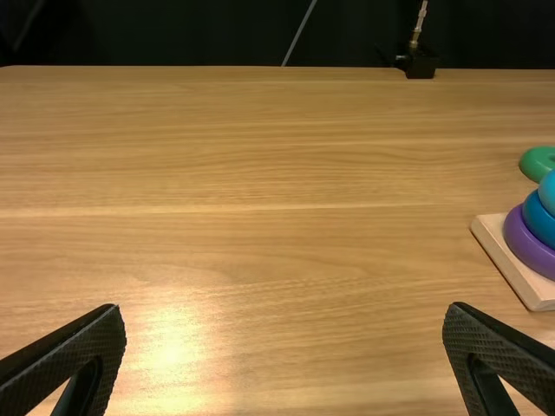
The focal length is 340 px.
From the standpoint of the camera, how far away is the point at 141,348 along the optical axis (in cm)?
21.1

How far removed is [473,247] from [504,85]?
407 millimetres

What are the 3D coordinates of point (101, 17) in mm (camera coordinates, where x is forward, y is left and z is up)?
(552, 295, 311)

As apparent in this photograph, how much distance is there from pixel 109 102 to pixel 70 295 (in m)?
0.311

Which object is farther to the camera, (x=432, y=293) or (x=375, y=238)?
(x=375, y=238)

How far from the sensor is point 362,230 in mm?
294

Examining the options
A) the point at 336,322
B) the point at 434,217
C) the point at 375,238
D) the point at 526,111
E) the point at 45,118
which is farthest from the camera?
the point at 526,111

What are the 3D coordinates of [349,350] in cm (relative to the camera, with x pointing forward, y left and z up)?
(21.5, -4.4, -9.2)

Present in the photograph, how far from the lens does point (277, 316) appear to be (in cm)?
23.1

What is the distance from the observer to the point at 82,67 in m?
0.548

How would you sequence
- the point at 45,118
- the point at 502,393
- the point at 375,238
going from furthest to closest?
the point at 45,118 > the point at 375,238 > the point at 502,393

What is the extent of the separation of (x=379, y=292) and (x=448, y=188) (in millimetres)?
158

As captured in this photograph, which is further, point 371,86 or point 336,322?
point 371,86

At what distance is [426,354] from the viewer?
0.702 feet

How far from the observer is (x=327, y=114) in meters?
0.450

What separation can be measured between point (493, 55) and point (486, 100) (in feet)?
0.609

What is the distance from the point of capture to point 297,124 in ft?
1.410

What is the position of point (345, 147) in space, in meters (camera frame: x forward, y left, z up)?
(0.393, -0.075, 0.068)

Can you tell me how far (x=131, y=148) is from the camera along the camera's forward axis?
0.377 meters

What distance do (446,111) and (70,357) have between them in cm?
51.4

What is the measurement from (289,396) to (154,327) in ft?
0.319

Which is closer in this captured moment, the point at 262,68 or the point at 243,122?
the point at 243,122

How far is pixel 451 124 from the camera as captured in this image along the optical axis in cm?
44.3
